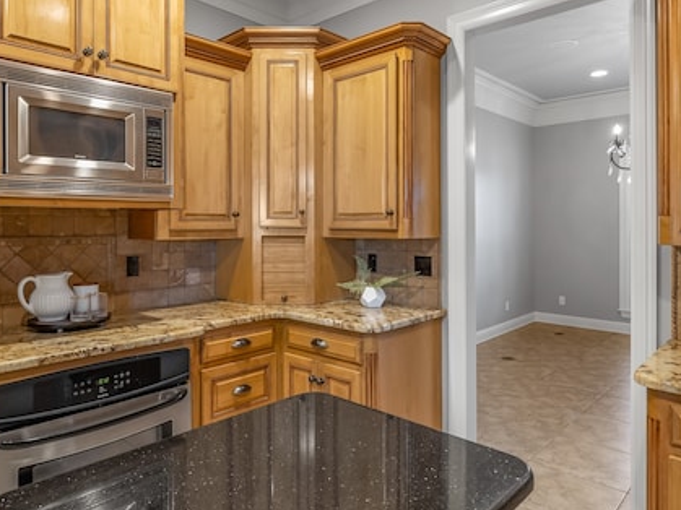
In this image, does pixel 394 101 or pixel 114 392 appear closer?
pixel 114 392

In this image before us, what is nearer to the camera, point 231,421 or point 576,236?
point 231,421

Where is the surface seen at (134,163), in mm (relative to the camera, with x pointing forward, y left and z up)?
(2292, 932, 415)

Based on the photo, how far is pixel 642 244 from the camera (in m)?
2.31

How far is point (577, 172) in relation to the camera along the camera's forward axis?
6.82 metres

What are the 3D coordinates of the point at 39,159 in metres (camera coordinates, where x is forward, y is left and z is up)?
(2.01, 1.20, 0.38)

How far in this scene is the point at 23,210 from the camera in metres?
2.39

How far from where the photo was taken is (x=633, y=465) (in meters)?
2.39

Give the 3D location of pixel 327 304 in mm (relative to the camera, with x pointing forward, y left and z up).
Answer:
(3115, 82, -294)

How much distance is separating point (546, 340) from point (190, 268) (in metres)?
4.67

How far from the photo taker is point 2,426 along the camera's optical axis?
1806 mm

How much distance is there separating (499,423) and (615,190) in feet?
13.4

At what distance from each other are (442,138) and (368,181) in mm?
523

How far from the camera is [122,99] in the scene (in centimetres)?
223

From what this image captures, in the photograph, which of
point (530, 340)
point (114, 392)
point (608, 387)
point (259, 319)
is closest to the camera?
point (114, 392)

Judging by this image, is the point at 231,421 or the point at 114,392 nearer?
the point at 231,421

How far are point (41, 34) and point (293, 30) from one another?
1426 millimetres

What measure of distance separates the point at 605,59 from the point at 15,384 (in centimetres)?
567

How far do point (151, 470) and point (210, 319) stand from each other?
1.69m

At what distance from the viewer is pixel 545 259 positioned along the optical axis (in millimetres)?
7165

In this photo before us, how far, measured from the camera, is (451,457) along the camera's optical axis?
1.02 m

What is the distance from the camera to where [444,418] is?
306 centimetres

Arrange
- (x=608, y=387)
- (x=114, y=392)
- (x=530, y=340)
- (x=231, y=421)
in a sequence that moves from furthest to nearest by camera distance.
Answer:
(x=530, y=340) > (x=608, y=387) > (x=114, y=392) > (x=231, y=421)
